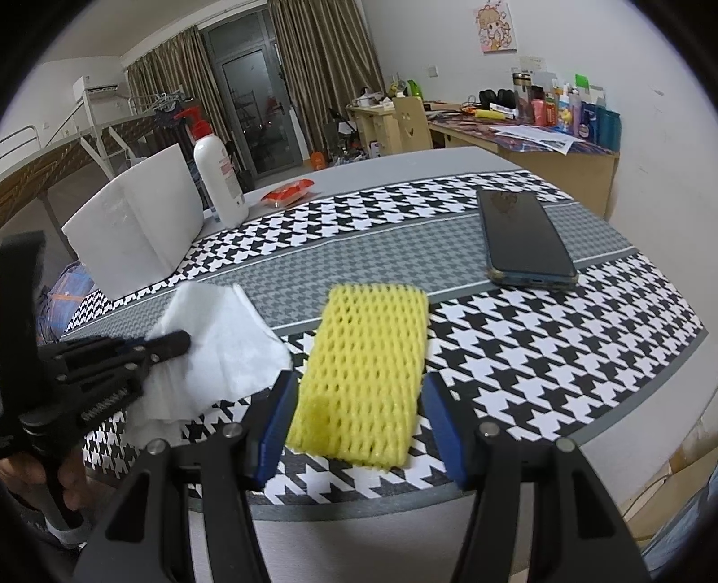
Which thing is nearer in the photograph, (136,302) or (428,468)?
(428,468)

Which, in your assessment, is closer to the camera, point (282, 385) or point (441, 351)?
point (282, 385)

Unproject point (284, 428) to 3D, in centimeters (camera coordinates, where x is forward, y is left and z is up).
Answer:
(9.0, 2.7, -4.5)

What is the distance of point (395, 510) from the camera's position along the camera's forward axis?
99 mm

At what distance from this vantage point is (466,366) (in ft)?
0.482

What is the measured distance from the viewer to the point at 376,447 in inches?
4.68

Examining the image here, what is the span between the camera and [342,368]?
153 millimetres

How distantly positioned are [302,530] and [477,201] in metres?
0.343

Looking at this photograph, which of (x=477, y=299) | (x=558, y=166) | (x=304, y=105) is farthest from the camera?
(x=304, y=105)

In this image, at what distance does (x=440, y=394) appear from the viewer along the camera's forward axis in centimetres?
9.4

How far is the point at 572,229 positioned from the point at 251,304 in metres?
0.328

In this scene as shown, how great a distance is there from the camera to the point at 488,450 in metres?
0.064

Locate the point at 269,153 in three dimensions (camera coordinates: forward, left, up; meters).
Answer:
(3.338, 1.285, 2.165)

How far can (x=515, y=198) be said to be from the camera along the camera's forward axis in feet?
0.829

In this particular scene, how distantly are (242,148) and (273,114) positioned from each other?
65.8 centimetres

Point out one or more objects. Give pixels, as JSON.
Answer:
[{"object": "yellow foam net", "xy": [366, 372]}]

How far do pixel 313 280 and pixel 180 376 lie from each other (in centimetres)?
13.4

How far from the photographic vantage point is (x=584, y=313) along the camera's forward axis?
149 mm
